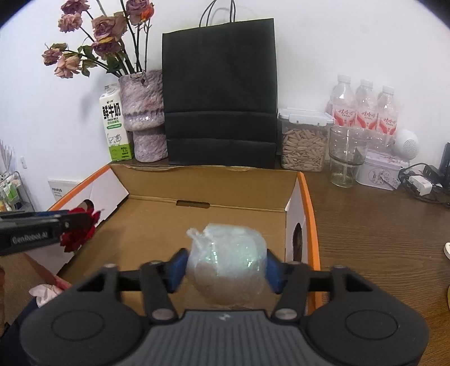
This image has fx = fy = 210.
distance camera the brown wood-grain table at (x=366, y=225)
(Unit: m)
about 0.279 metres
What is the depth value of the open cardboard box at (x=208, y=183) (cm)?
about 31.9 centimetres
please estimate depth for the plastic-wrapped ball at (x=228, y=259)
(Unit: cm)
about 11.9 centimetres
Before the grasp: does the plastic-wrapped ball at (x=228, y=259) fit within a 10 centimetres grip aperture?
yes
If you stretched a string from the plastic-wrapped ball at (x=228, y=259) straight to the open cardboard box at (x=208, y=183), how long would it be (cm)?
about 21.2 centimetres
